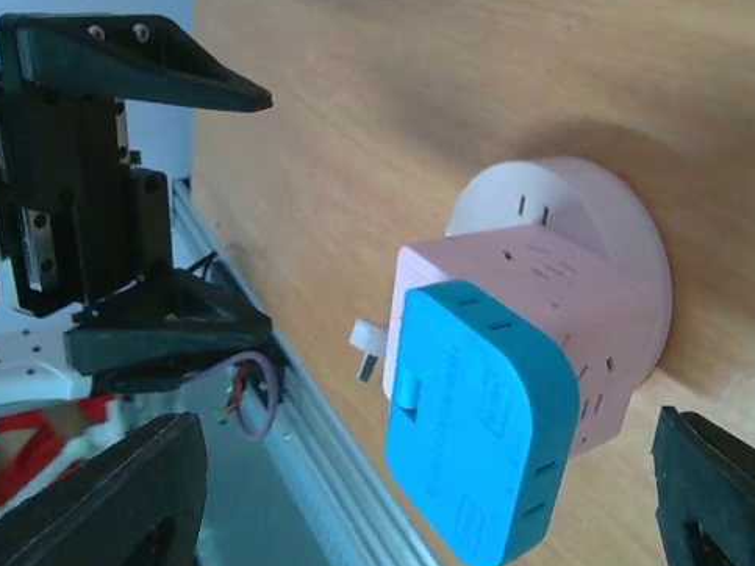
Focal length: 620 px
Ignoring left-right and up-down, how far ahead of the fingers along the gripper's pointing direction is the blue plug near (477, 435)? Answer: 1.6 in
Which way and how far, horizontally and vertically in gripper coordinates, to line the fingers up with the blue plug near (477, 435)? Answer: Right 0.5 in / down 1.5 in
